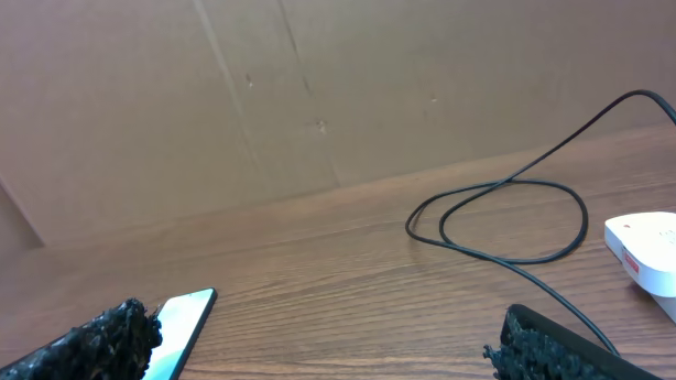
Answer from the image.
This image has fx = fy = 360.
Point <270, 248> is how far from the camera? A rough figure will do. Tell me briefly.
From the lens, point <270, 248> is about 54 cm away.
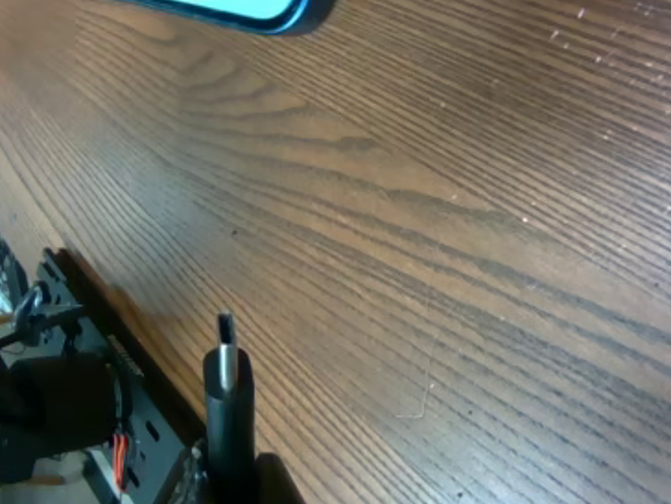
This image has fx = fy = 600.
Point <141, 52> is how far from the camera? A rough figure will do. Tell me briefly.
From the lens, point <141, 52> is about 43 cm away.
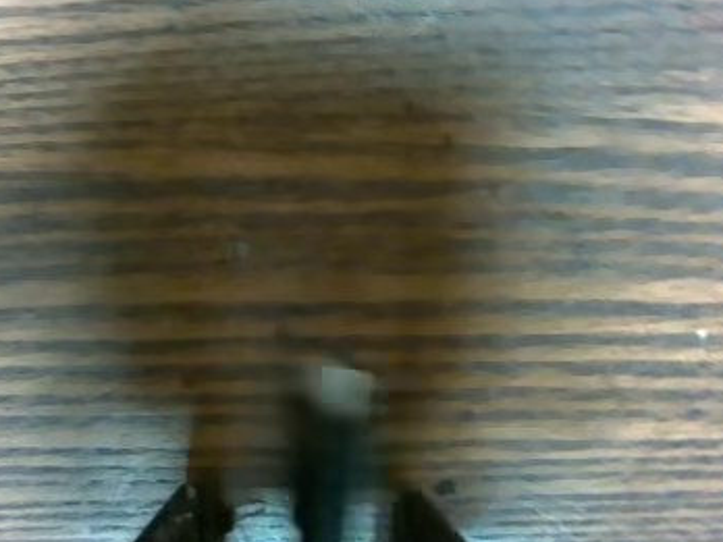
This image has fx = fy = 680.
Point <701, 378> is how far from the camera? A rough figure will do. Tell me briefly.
From the lens, point <701, 378> is about 10 cm away.
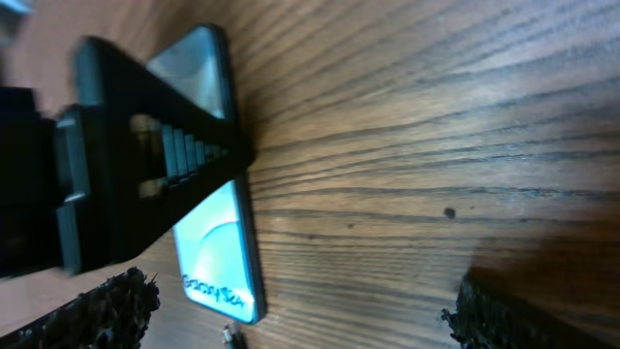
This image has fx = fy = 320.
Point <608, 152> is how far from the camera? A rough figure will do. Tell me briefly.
From the lens, point <608, 152> is about 8 cm away.
